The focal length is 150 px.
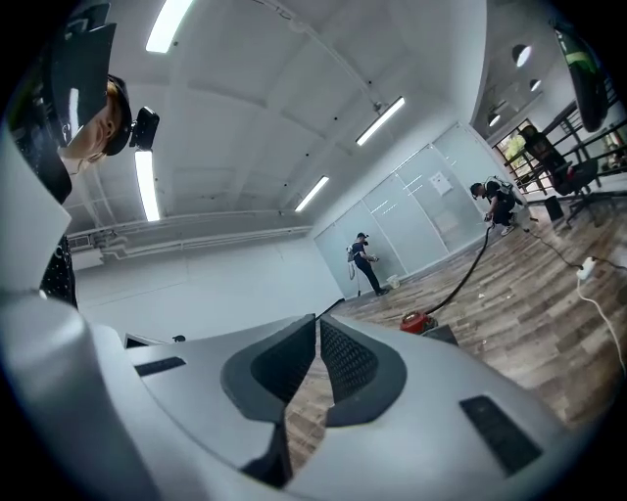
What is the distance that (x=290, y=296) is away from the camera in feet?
12.938

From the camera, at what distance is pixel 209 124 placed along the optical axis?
1748 mm

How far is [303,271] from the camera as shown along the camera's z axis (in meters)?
4.598

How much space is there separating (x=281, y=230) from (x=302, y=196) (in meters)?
1.409

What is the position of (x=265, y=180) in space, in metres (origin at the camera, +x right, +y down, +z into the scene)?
(-1.303, -1.756, 3.617)

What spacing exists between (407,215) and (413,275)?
1492mm

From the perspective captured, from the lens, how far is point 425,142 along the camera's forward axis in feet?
8.298

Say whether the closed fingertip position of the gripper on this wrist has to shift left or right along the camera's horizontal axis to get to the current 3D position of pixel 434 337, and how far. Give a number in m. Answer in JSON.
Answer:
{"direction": "right", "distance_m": 0.752}

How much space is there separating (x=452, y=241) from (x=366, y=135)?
2.919 metres

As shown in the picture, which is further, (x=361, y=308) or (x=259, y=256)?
(x=259, y=256)

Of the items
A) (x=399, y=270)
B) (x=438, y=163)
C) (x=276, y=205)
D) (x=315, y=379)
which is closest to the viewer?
(x=315, y=379)

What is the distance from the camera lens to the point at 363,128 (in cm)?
303.9

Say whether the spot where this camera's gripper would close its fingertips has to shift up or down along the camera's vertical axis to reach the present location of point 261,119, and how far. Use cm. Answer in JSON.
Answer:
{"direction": "up", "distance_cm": 231.7}

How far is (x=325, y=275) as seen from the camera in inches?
198.28

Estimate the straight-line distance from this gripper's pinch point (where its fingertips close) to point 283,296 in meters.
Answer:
4.038

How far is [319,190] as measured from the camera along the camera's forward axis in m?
4.748

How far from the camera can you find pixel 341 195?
14.169 ft

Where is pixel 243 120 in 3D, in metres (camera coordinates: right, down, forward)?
(-1.281, -2.252, 2.007)

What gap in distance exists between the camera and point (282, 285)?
13.036ft

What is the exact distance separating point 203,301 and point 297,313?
234.4cm

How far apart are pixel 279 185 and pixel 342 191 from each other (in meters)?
1.863

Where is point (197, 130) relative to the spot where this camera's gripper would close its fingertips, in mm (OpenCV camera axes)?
(-1997, -2032, 1606)

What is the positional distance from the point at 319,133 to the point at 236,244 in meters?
3.479

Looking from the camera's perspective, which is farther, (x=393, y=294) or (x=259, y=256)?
(x=259, y=256)

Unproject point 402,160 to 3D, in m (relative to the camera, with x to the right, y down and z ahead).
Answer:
(2.124, -2.101, 3.012)

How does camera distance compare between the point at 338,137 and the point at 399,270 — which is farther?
the point at 399,270

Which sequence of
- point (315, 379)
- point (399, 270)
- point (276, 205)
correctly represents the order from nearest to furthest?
point (315, 379) < point (399, 270) < point (276, 205)
